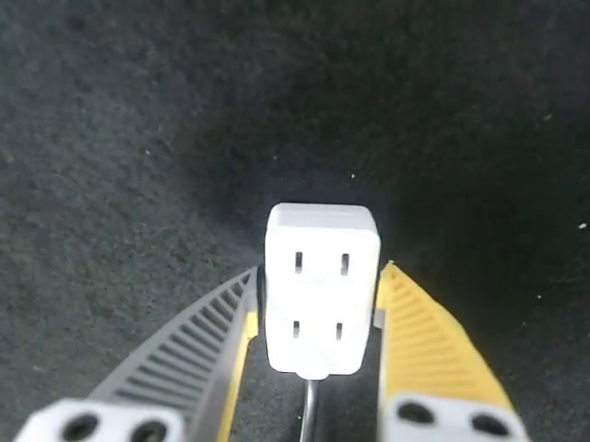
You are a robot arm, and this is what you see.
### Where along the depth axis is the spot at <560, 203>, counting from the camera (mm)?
Looks like 121 millimeters.

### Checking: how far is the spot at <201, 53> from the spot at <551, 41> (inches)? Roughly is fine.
I get 3 inches.

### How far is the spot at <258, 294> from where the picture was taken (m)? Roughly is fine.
The camera is 0.12 meters from the spot at <258, 294>.

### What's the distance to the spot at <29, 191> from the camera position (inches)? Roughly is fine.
The camera is 5 inches from the spot at <29, 191>.

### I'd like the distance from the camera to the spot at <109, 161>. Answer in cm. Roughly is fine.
12 centimeters, roughly.

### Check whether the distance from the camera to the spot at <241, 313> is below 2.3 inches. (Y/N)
N

